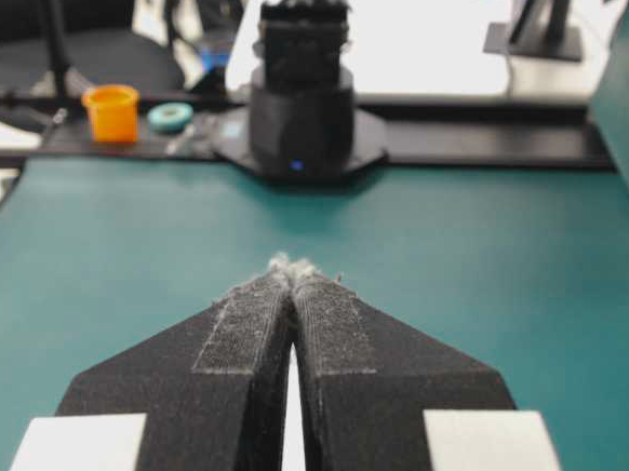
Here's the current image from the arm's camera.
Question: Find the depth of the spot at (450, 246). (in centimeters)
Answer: 68.8 cm

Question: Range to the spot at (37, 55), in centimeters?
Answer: 148.8 cm

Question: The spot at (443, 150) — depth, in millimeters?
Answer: 865 mm

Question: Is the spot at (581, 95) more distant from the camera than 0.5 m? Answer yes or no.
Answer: yes

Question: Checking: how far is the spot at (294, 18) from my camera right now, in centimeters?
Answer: 70.6 cm

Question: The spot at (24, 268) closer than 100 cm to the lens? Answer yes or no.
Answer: yes

